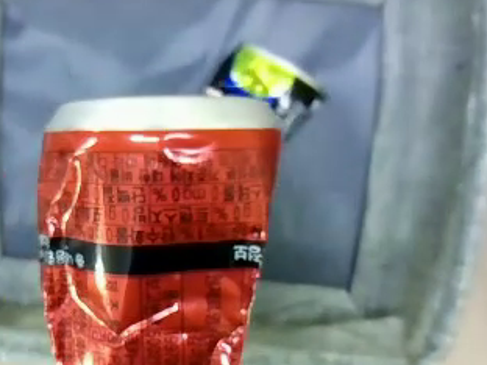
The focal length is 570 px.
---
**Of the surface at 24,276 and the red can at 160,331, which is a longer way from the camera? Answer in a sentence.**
Ranking the surface at 24,276 and the red can at 160,331 by depth, the farther comes out as the surface at 24,276.

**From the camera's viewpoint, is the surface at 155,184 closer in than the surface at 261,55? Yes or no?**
Yes.

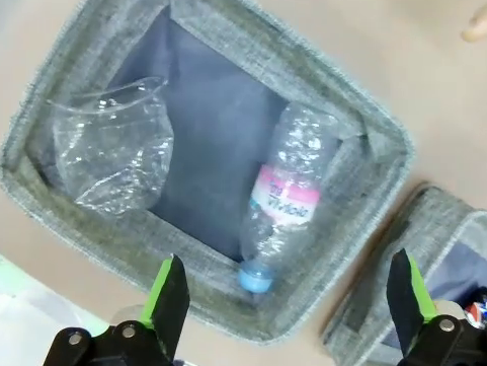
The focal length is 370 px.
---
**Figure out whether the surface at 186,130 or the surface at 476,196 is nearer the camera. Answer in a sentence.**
Comparing the surface at 476,196 and the surface at 186,130, the smaller distance from the camera belongs to the surface at 186,130.

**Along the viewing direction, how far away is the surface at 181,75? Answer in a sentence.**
The surface at 181,75 appears at a camera distance of 313 millimetres.

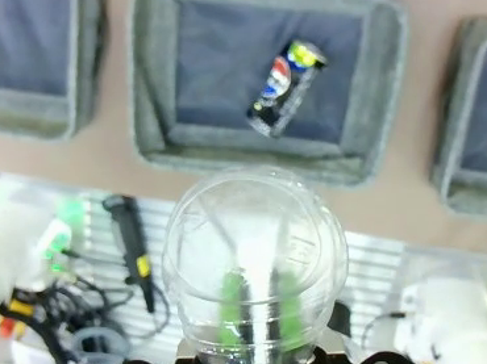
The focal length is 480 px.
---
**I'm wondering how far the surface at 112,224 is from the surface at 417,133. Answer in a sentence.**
The surface at 417,133 and the surface at 112,224 sit about 535 millimetres from each other.

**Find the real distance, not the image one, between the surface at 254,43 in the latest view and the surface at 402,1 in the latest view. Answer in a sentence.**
Taking depth into account, the surface at 254,43 in the latest view and the surface at 402,1 in the latest view are 181 millimetres apart.

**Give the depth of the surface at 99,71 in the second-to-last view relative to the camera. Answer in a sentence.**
The depth of the surface at 99,71 in the second-to-last view is 300 millimetres.

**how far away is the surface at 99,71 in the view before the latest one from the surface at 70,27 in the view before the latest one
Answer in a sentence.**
The distance from the surface at 70,27 in the view before the latest one to the surface at 99,71 in the view before the latest one is 72 millimetres.

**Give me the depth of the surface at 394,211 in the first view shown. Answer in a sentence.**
The surface at 394,211 in the first view shown has a depth from the camera of 309 millimetres.

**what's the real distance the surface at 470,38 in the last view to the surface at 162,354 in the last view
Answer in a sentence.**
The vector from the surface at 470,38 in the last view to the surface at 162,354 in the last view has a length of 873 millimetres.

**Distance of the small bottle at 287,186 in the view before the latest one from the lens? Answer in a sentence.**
The range from the camera to the small bottle at 287,186 in the view before the latest one is 293 millimetres.

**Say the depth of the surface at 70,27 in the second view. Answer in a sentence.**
The camera sees the surface at 70,27 in the second view at a depth of 230 millimetres.

